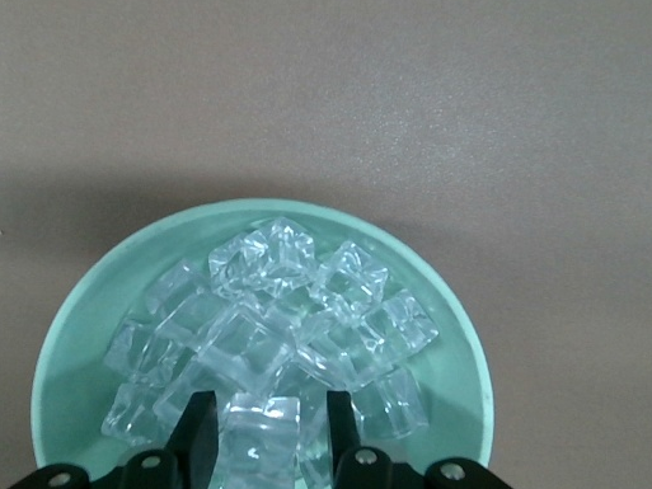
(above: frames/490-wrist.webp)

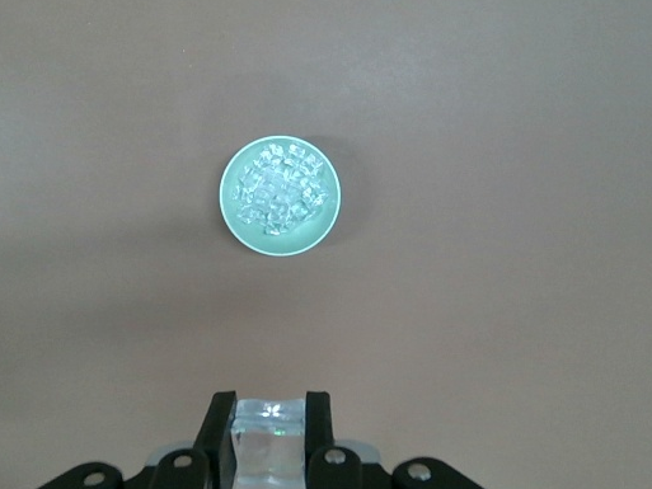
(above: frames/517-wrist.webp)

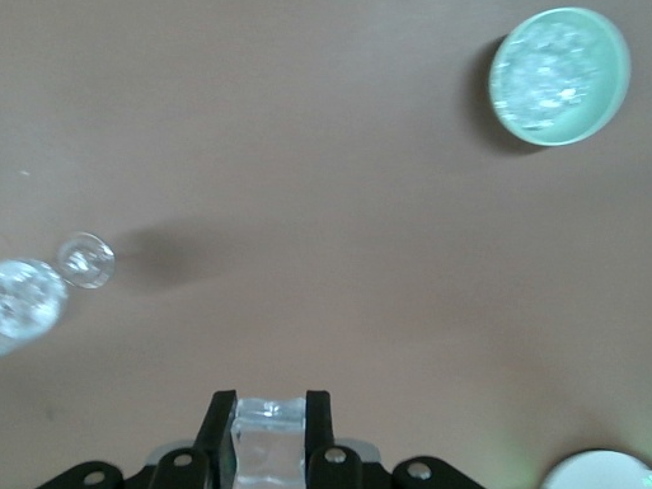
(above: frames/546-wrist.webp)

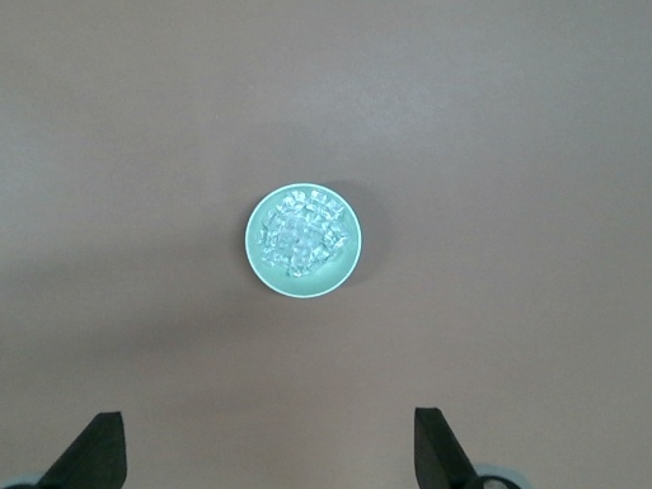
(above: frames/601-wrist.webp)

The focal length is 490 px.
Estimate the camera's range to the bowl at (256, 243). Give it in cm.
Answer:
58.8
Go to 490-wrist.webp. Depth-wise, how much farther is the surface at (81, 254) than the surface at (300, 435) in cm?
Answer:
2.6
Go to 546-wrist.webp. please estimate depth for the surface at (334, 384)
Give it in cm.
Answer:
63.3
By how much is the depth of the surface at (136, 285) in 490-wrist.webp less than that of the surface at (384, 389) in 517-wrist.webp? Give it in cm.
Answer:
50.4
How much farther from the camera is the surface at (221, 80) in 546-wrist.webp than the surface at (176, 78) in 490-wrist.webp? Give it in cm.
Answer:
36.6
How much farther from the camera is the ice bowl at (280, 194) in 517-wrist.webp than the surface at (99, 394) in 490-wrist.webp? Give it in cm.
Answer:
40.9
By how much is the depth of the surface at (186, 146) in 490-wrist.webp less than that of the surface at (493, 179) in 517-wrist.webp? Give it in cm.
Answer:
42.3
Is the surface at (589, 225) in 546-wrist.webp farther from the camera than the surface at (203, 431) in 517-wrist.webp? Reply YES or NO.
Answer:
YES.
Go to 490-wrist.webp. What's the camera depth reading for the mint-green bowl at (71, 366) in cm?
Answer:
15.2
